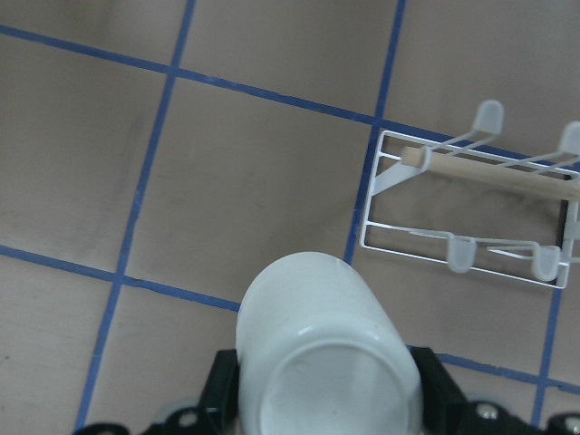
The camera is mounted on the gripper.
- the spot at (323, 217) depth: 46.9 cm.
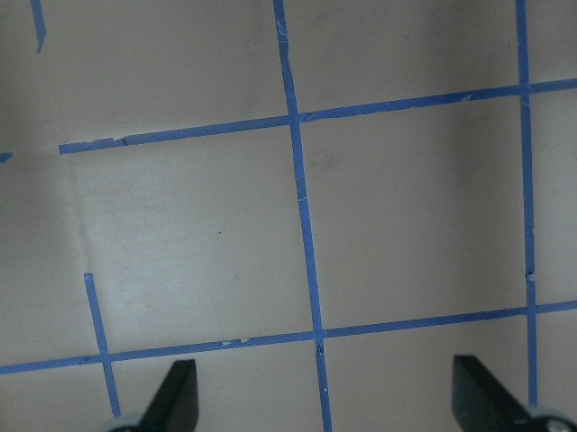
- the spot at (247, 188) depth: 44.9 cm.
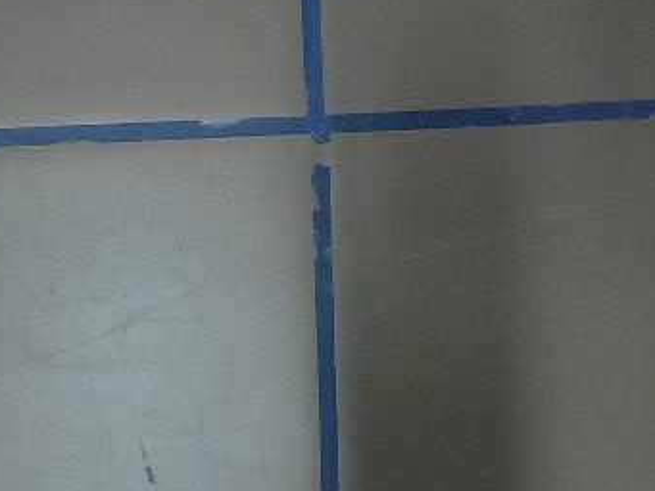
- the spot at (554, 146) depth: 49.0 cm.
